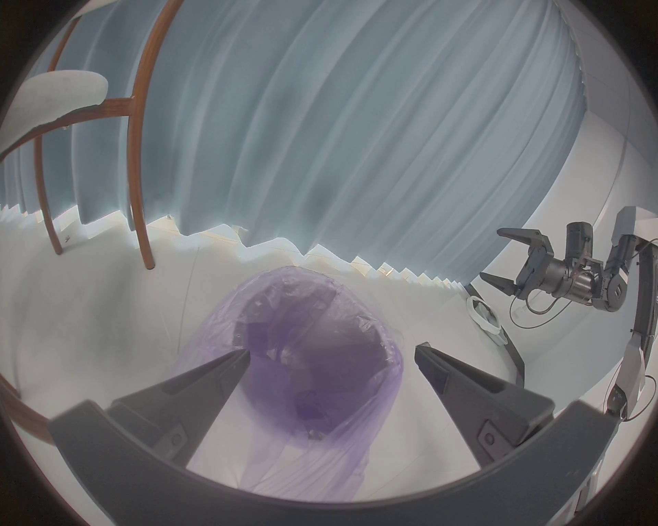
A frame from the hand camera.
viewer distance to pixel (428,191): 25.6 in
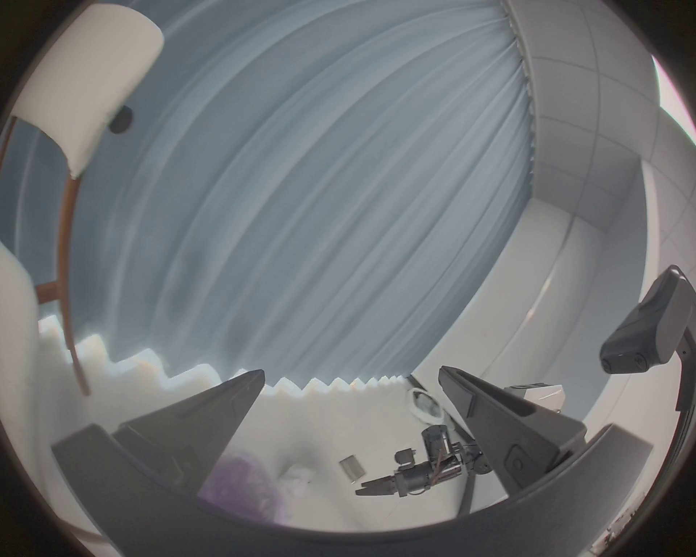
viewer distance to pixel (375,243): 26.1 in
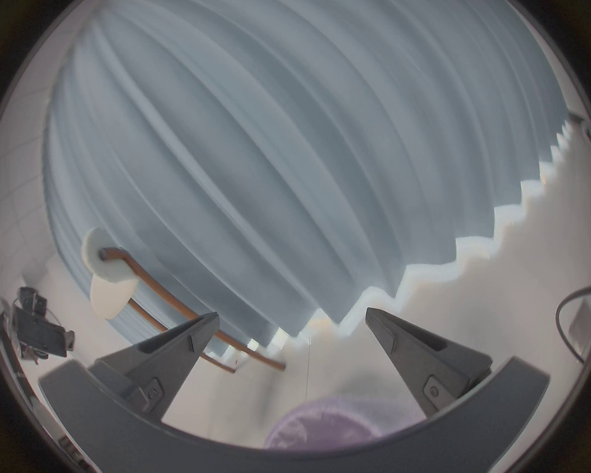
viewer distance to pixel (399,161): 11.9 in
